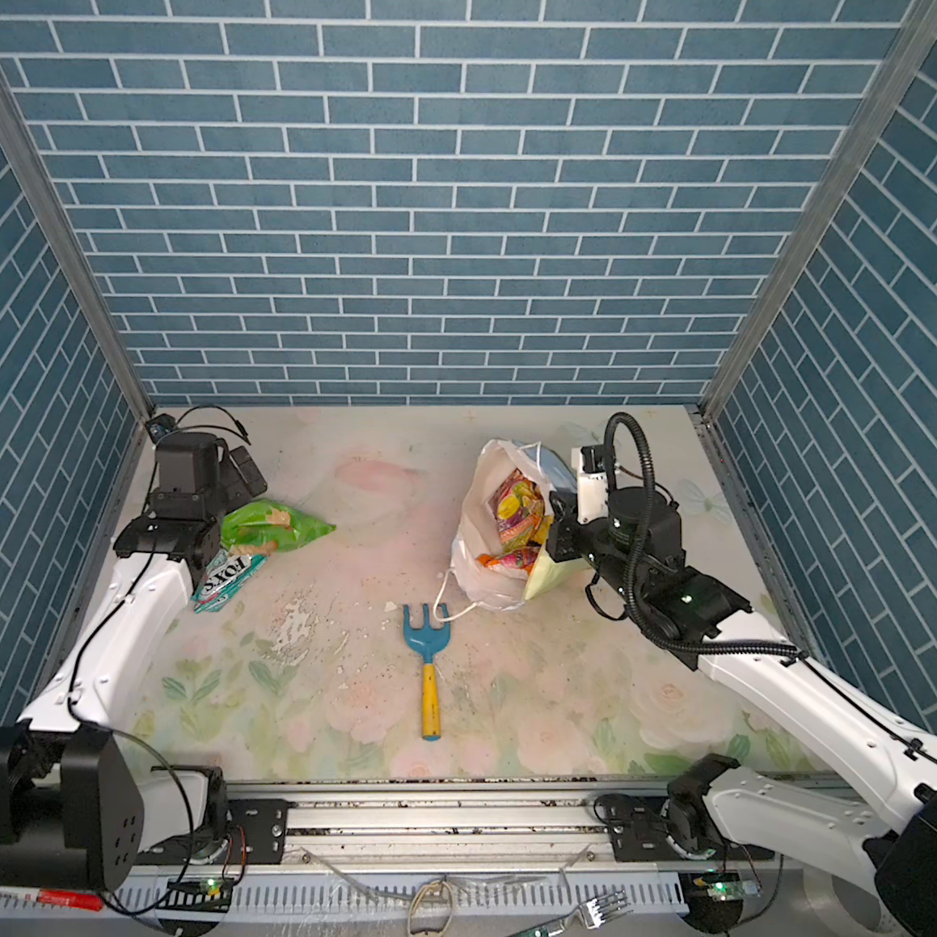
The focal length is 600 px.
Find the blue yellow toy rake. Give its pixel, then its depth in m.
(429, 639), 0.903 m
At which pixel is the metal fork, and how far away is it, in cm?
(602, 908), 69.2 cm
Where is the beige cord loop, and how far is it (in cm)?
(442, 884), 70.5 cm
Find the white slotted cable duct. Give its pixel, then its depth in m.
(329, 894), 0.714 m
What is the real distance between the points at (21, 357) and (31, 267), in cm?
15.0
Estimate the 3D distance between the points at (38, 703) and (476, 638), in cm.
62.8
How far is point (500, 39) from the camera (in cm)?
77.5
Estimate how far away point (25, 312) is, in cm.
90.9
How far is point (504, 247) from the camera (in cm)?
100.7
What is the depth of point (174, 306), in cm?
110.6
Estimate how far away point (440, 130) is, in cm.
86.3
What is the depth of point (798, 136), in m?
0.876
